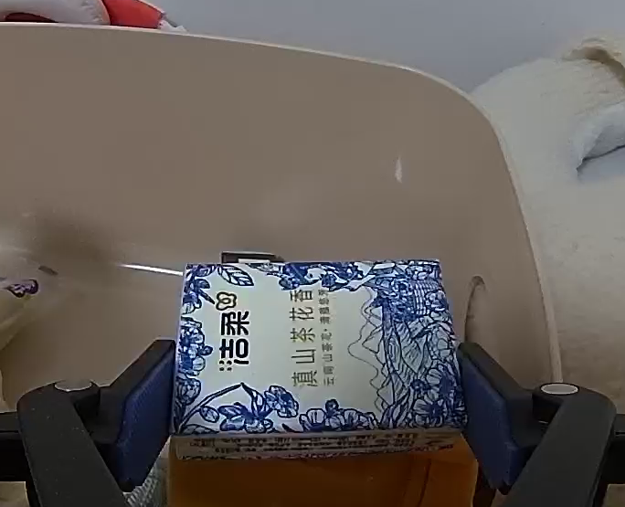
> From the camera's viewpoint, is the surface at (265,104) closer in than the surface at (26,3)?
Yes
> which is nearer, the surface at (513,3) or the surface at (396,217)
surface at (396,217)
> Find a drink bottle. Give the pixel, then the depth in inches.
Not visible
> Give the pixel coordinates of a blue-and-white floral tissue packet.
(318,346)
